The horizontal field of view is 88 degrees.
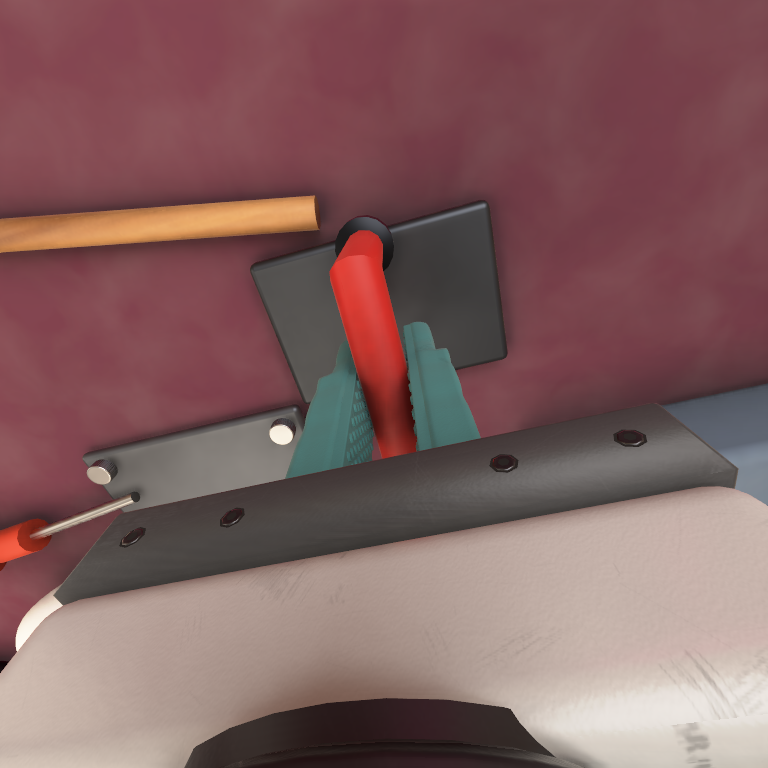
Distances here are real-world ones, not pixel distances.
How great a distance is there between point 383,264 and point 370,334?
7.1 cm

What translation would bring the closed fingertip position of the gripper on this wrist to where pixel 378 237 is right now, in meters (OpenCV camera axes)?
(-0.005, -0.052, -0.007)

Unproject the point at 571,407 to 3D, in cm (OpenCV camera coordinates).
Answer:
(12.5, 1.6, 26.2)

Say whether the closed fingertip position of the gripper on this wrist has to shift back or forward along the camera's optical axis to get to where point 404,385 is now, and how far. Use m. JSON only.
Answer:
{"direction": "back", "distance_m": 0.047}

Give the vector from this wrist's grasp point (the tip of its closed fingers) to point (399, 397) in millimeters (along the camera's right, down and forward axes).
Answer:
(3, 19, -48)

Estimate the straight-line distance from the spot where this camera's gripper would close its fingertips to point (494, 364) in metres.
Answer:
0.091

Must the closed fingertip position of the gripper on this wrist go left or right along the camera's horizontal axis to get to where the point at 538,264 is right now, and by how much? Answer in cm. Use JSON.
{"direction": "right", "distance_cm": 8.4}

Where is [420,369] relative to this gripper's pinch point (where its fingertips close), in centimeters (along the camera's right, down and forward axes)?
(1.0, 0.9, -5.3)

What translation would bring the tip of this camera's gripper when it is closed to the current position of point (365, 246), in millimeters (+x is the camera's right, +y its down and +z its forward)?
(-9, -34, -46)

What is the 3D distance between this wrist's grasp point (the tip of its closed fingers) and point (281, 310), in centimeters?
7.4

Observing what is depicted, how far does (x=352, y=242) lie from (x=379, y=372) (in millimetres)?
54

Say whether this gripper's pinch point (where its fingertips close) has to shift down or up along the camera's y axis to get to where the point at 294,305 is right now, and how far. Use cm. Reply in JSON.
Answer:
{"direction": "up", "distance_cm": 2.9}

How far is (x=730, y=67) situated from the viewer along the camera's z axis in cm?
17.9

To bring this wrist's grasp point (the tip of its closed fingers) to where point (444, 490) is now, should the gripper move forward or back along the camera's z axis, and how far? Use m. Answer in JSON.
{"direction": "back", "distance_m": 0.120}

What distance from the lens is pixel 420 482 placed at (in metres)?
0.069

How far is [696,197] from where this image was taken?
0.668 ft

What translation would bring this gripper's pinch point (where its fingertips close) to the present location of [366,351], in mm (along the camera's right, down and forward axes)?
(-8, 3, -52)

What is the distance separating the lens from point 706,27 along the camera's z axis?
17.2cm

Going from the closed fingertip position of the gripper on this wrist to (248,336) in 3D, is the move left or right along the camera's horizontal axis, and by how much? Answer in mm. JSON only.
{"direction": "left", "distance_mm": 84}
